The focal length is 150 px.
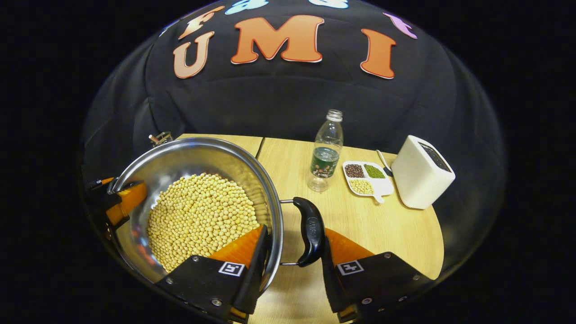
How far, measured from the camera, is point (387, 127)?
1.835 ft

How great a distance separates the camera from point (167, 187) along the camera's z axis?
0.191 meters

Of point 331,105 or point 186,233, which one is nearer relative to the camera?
point 186,233

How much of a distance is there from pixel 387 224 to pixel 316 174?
24.3 cm

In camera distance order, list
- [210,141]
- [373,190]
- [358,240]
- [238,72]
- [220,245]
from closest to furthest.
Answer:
[220,245], [210,141], [358,240], [373,190], [238,72]

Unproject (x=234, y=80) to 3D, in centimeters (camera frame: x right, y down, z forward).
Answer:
(-23.3, -41.5, 48.2)

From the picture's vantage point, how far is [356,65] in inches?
15.61

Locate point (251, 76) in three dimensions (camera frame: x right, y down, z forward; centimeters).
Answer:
(-15.5, -42.1, 47.5)

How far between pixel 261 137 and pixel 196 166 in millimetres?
505

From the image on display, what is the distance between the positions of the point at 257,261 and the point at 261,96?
632 mm

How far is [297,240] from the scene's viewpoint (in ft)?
0.854

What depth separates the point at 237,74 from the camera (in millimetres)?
461

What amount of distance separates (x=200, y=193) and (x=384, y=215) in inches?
16.48

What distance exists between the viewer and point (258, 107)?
58.5 centimetres

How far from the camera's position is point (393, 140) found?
0.602 meters

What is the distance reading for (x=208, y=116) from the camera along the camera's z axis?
60.5 cm

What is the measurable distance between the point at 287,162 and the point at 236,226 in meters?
0.339

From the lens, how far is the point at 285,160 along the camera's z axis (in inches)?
19.46

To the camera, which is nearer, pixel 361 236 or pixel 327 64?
pixel 361 236

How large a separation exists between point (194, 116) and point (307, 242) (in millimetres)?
799

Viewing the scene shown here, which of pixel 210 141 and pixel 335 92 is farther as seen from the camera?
pixel 335 92

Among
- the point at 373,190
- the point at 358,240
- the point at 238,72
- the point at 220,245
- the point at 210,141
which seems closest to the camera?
the point at 220,245

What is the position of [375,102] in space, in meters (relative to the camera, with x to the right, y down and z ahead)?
(0.382, -0.315, 0.494)
